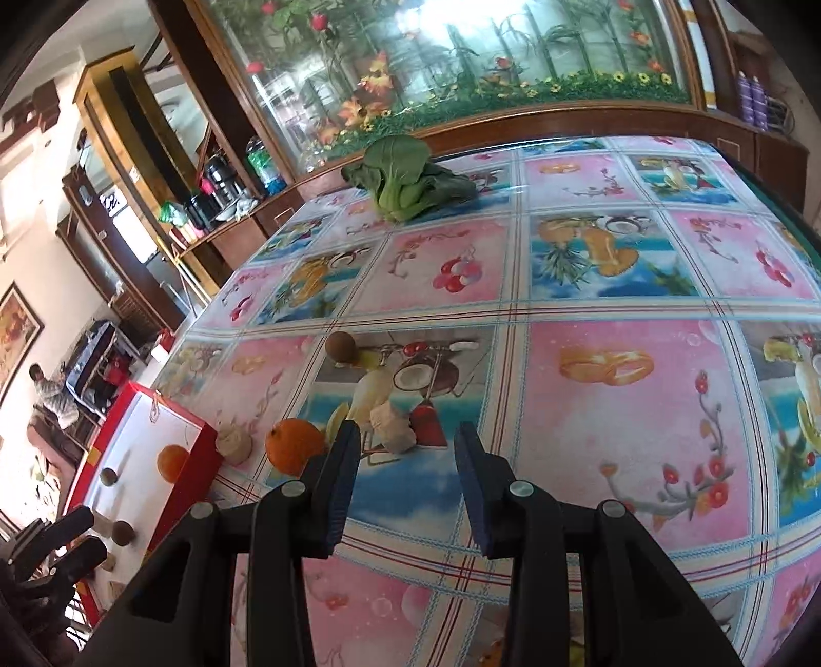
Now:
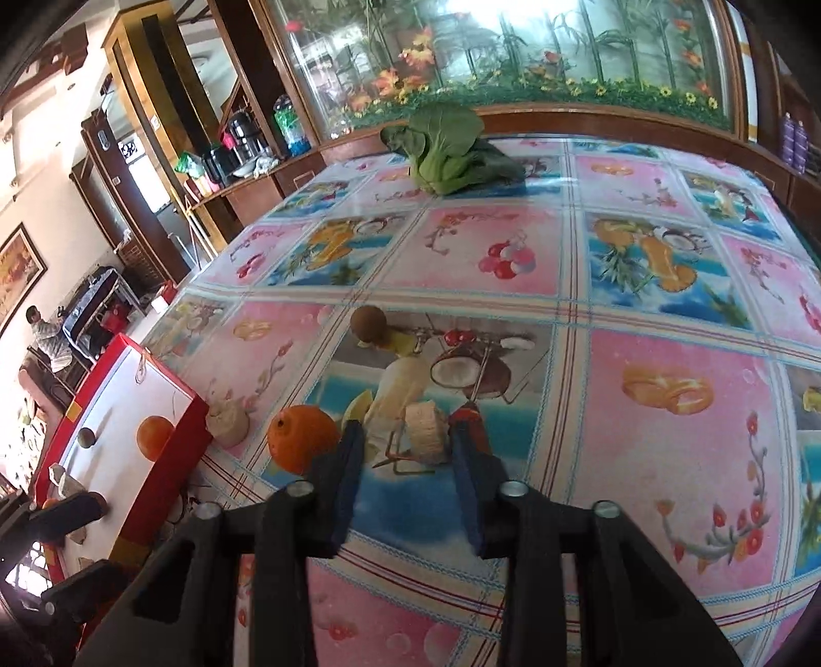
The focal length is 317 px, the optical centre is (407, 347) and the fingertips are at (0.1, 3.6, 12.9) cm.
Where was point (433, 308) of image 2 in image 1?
[394, 326]
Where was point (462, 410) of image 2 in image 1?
[420, 407]
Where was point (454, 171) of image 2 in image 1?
[411, 198]
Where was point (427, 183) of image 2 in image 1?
[388, 213]
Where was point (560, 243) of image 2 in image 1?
[505, 250]
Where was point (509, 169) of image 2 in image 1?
[459, 189]
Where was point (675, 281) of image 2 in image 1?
[615, 266]
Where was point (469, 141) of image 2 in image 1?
[419, 169]
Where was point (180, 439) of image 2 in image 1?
[194, 463]
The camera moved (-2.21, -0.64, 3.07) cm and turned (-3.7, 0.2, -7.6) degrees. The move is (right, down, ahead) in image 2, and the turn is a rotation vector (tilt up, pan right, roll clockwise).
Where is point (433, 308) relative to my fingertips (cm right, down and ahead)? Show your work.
Match in image 1: (394, 326)
Lens distortion: small
With the camera's turn undone = (394, 326) rotated by (3.7, -0.2, 7.6) degrees = (397, 304)
Shift in x = 397 - 433 = -36 px
Pixels from centre = 397 - 407 = -10 px
Depth = (focal length * move right - pixels from centre * move ahead) / shift = (317 * (-2.21) - (-10) * 3.07) / (-36) = (-700.57 - (-30.7)) / (-36) = -669.87 / (-36) = 18.6 cm
Right of the camera = (x - centre x) * depth / focal length = (433 - 407) * 18.6 / 317 = 1.5 cm
Down from the camera = (y - centre y) * depth / focal length = (308 - 347) * 18.6 / 317 = -2.3 cm
From the fingertips = (right, down, depth) - fingertips = (1.5, -2.3, 18.6) - (0.1, 3.6, 12.9) = (1.4, -5.9, 5.7) cm
Between the fingers? no
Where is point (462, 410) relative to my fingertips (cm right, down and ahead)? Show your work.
Match in image 1: (420, 407)
Lens distortion: small
With the camera's turn undone = (420, 407) rotated by (3.7, -0.2, 7.6) degrees = (412, 387)
Shift in x = 412 - 462 = -50 px
Pixels from centre = 412 - 407 = 5 px
Depth = (focal length * move right - pixels from centre * move ahead) / shift = (317 * (-2.21) - 5 * 3.07) / (-50) = (-700.57 - 15.35) / (-50) = -715.92 / (-50) = 14.3 cm
Right of the camera = (x - centre x) * depth / focal length = (462 - 407) * 14.3 / 317 = 2.5 cm
Down from the camera = (y - centre y) * depth / focal length = (410 - 347) * 14.3 / 317 = 2.8 cm
From the fingertips = (right, down, depth) - fingertips = (2.5, 2.8, 14.3) - (0.1, 3.6, 12.9) = (2.4, -0.8, 1.4) cm
Between the fingers? no
